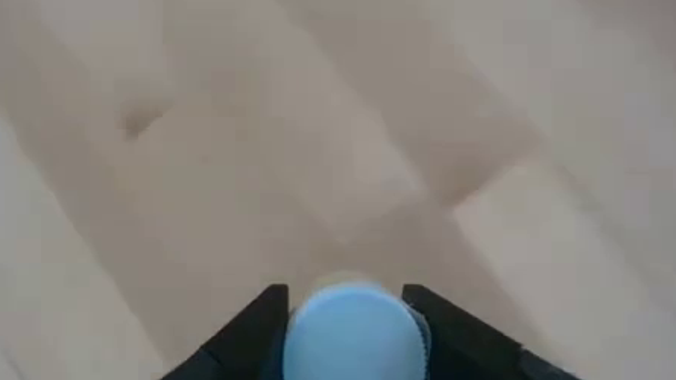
<question>Of the spot at x=456, y=236 and the bottle at pixel x=351, y=361, which sits deeper in the scene?</question>
<answer>spot at x=456, y=236</answer>
<question>What's the distance from my viewpoint to the spot at x=34, y=35 (mm)?</question>
<answer>240</answer>
<question>distance camera the spot at x=529, y=57
In mm, please.</question>
<answer>211</answer>
<question>How far back from the lens is the spot at x=430, y=161 (mm)?</question>
<answer>213</answer>
<question>Depth reading at the spot at x=240, y=17 (mm)?</question>
<answer>228</answer>
